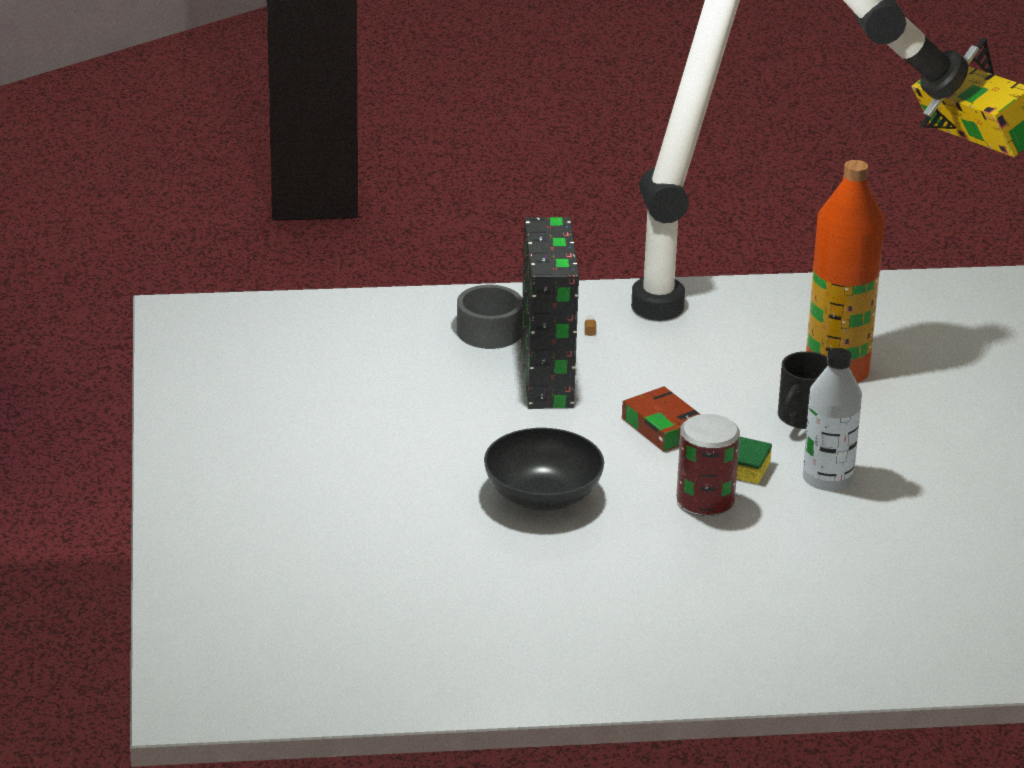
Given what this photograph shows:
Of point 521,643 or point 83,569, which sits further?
point 83,569

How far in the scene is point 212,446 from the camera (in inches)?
151.73

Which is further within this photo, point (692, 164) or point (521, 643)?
point (692, 164)

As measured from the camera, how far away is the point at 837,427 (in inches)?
147.53

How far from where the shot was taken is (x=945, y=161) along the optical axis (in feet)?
19.602

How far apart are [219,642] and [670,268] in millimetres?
949

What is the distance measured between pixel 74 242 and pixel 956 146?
1.779 meters

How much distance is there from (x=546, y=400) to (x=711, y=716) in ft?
2.178

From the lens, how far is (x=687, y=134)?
157.62 inches

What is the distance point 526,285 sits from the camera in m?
3.944

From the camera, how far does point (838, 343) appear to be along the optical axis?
3976 millimetres

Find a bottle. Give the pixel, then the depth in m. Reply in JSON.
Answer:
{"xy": [832, 425], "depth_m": 3.746}

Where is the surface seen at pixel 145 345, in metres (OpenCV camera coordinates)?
(-0.497, -0.052, 4.058)

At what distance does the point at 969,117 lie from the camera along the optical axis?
4049 mm

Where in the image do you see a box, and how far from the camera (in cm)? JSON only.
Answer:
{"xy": [658, 416], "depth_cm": 388.3}

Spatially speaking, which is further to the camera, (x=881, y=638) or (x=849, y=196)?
(x=849, y=196)

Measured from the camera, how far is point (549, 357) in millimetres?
3903

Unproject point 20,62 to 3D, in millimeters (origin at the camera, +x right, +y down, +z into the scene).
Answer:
(-1014, -663, 6169)

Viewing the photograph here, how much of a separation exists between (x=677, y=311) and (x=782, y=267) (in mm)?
1494
